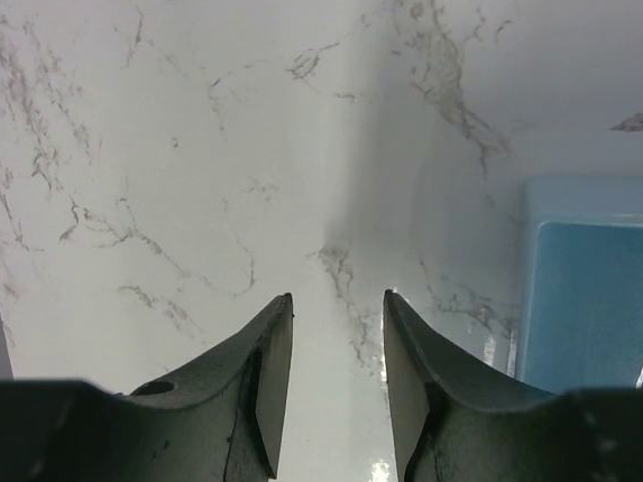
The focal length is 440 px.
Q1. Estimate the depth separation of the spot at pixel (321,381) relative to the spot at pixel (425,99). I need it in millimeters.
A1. Roughly 46 millimeters

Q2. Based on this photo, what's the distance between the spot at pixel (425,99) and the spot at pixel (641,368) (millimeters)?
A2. Roughly 116 millimeters

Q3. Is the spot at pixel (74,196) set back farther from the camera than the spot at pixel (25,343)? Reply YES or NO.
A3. NO

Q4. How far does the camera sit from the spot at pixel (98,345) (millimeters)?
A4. Roughly 236 millimeters

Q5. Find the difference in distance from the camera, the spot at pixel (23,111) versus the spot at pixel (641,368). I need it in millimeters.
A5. Roughly 70 millimeters

